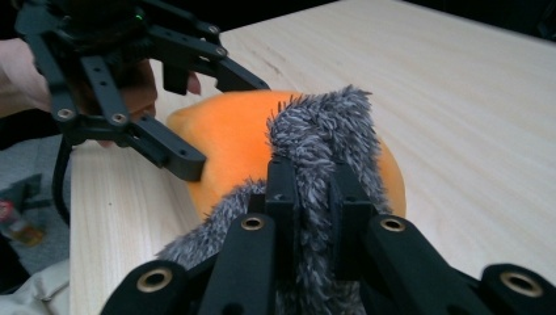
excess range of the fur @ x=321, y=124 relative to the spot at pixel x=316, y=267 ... 2.8 cm
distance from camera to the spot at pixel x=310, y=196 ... 8.6 cm
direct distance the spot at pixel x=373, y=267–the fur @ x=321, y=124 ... 5.7 cm
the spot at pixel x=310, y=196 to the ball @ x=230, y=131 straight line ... 6.1 cm
